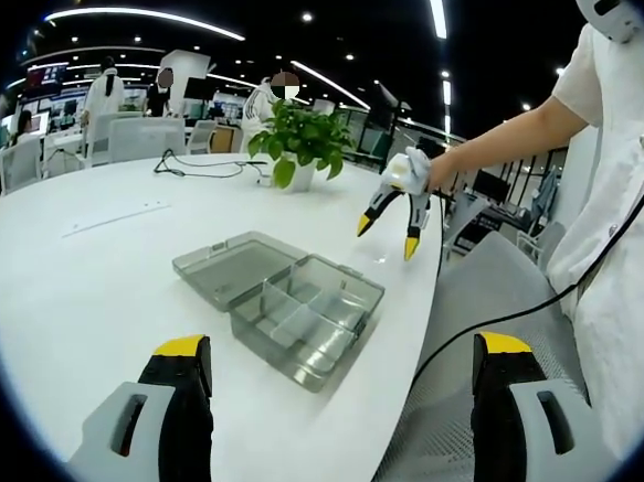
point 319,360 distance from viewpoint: 22 cm
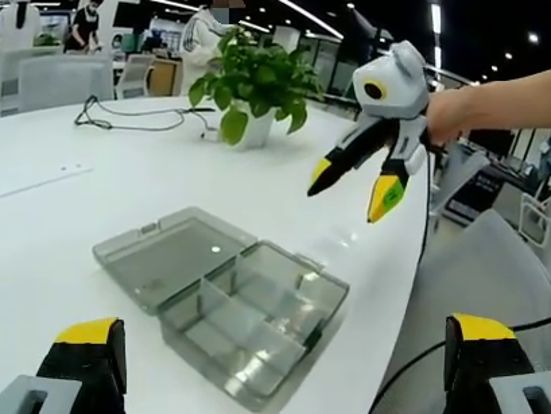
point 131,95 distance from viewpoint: 247 cm
